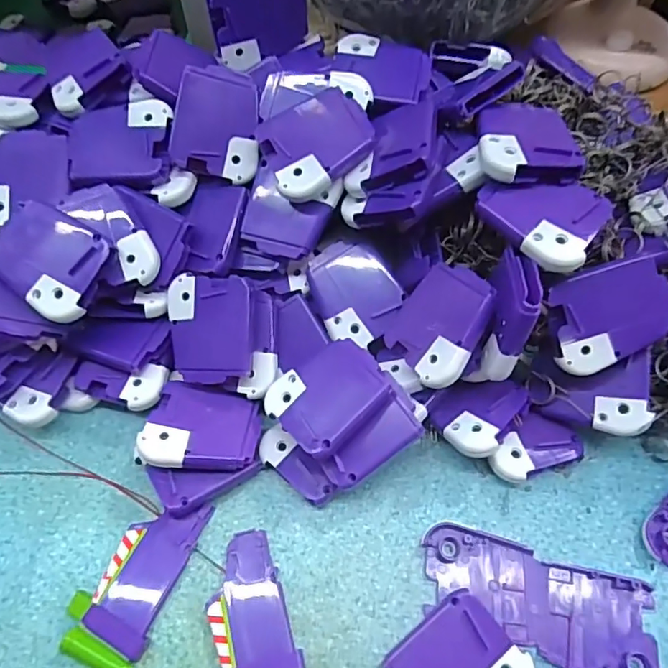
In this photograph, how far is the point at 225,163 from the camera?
0.315 metres

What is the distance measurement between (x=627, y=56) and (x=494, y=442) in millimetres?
298

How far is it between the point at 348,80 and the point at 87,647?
1.087ft

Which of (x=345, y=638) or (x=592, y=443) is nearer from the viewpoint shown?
(x=345, y=638)

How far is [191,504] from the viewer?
285mm

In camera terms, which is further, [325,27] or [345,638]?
[325,27]

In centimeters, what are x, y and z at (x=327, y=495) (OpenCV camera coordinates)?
(-0.3, 8.9, 29.2)

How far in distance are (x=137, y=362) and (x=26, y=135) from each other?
0.156 metres

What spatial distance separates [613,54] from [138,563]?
0.451 meters

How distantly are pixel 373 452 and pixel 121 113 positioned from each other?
0.249 meters

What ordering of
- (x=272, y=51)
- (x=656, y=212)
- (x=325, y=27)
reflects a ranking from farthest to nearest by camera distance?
(x=325, y=27) → (x=272, y=51) → (x=656, y=212)

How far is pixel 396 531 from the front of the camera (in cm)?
29.4

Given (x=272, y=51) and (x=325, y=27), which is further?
(x=325, y=27)

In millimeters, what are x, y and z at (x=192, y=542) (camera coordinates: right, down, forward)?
(-77, 113, 287)

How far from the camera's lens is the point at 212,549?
28.8 cm

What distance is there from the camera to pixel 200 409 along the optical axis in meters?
0.300

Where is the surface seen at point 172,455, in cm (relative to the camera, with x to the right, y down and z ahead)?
(-8.6, 6.5, 28.1)

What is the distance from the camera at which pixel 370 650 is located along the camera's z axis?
0.265 metres

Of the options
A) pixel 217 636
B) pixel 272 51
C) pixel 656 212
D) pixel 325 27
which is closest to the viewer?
pixel 217 636

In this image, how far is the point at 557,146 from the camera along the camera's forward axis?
0.273 metres

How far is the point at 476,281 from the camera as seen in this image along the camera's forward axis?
11.22 inches

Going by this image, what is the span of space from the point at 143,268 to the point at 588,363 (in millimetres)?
247

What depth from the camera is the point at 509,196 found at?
10.85 inches
